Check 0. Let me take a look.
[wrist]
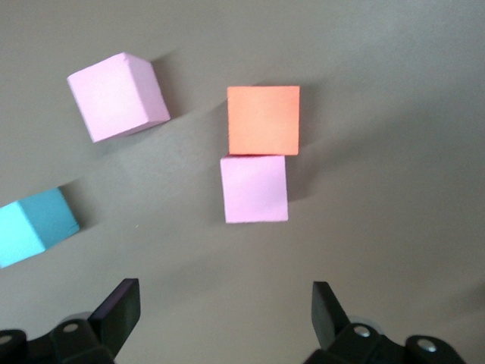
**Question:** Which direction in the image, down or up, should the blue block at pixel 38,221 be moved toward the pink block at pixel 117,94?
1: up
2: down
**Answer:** 1

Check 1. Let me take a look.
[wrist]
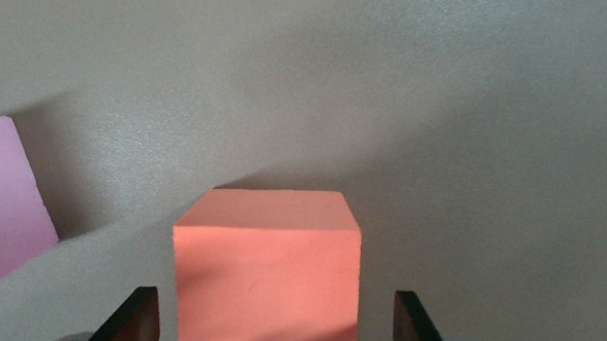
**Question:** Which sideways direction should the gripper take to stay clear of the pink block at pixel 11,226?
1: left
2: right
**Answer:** 2

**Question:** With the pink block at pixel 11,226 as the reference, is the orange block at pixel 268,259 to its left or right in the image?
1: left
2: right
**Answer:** 2

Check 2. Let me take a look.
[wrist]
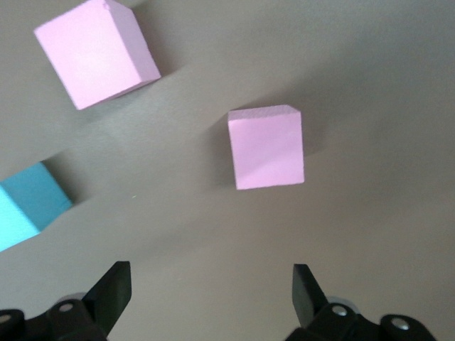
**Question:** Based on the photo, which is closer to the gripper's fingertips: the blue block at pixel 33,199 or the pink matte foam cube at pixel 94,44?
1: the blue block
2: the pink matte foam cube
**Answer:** 2

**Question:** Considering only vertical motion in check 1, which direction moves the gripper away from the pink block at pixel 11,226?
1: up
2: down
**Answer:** 2

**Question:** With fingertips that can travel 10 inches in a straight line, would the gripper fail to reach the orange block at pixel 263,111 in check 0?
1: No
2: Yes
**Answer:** 1

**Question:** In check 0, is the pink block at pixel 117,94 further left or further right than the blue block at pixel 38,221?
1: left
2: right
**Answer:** 2

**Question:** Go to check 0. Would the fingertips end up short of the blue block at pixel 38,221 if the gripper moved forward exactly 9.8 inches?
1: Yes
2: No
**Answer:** 2

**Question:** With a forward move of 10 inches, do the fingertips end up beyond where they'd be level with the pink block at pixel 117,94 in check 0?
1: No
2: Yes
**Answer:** 2

